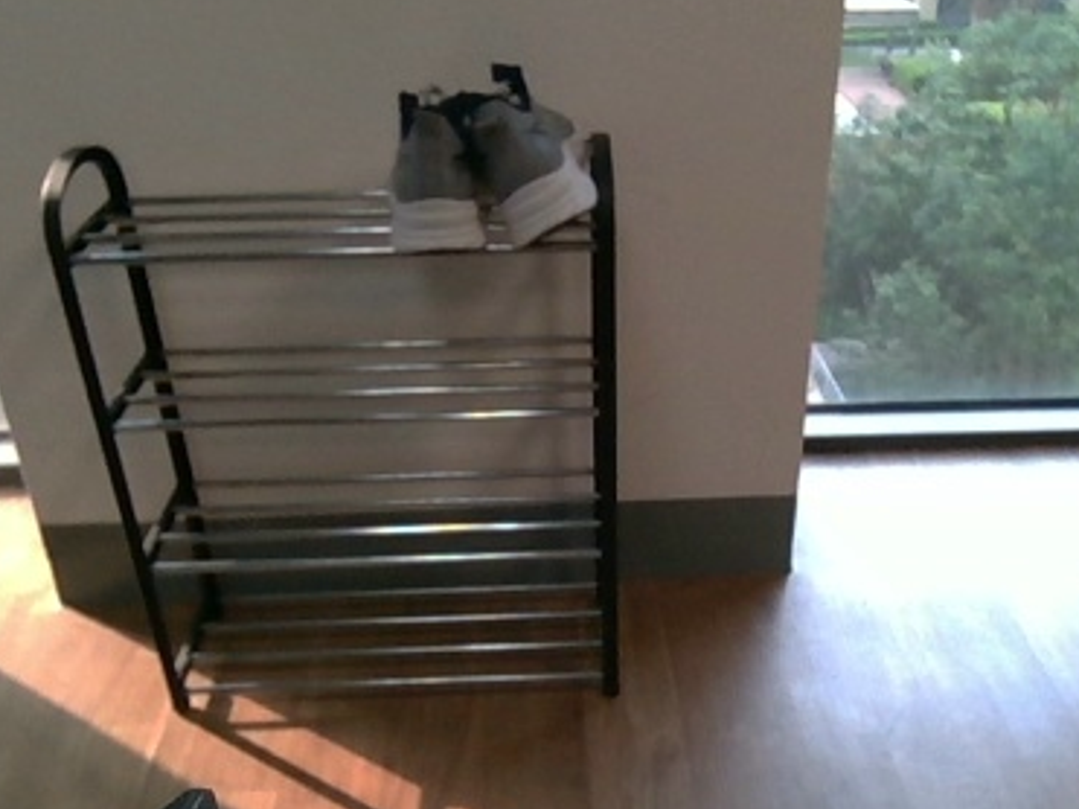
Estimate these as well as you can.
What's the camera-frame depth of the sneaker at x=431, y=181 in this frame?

908 mm from the camera.

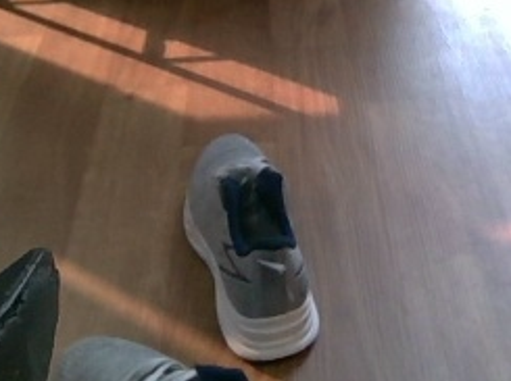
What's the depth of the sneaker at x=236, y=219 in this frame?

663 mm from the camera.

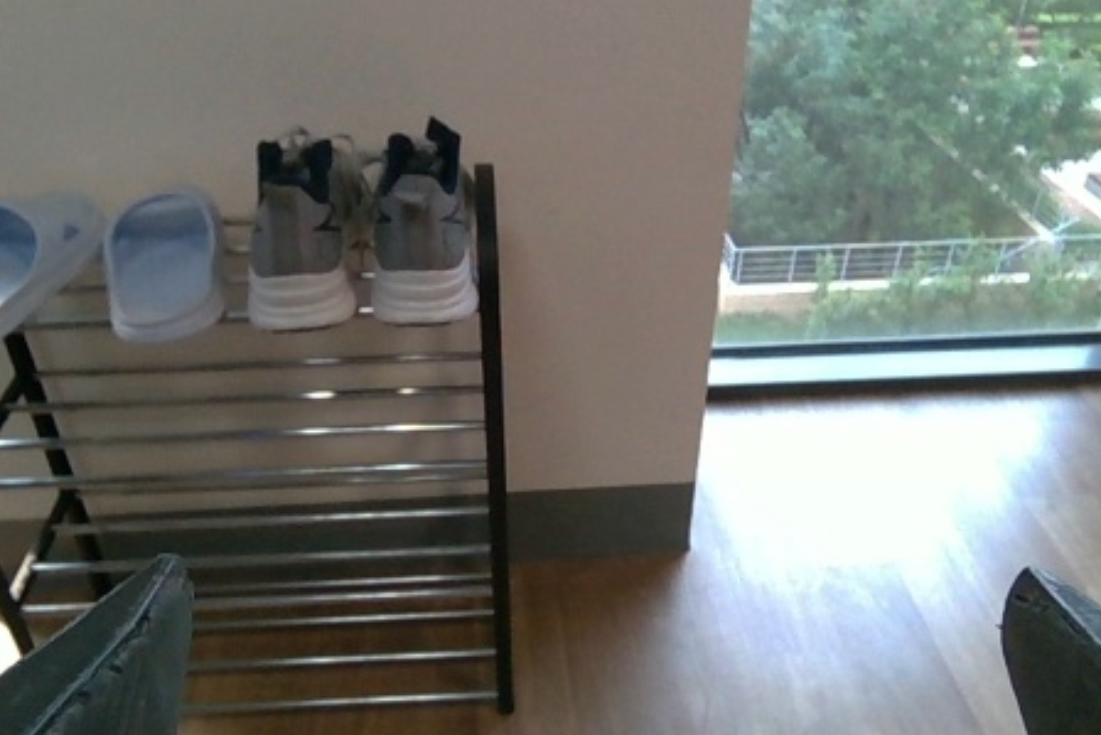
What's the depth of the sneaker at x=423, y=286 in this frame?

734 mm from the camera.

